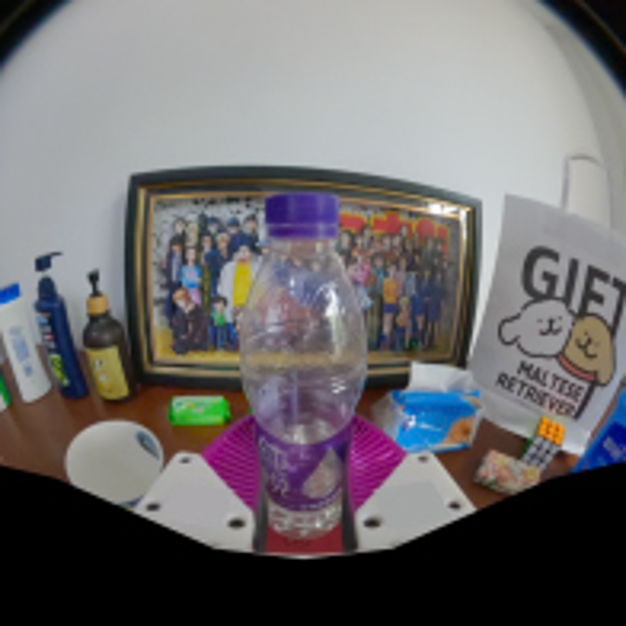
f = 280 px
Prompt: Tell me which of the framed group photograph seen at (202, 269) and the dark pump bottle seen at (100, 340) sits nearer to the lens.
Response: dark pump bottle

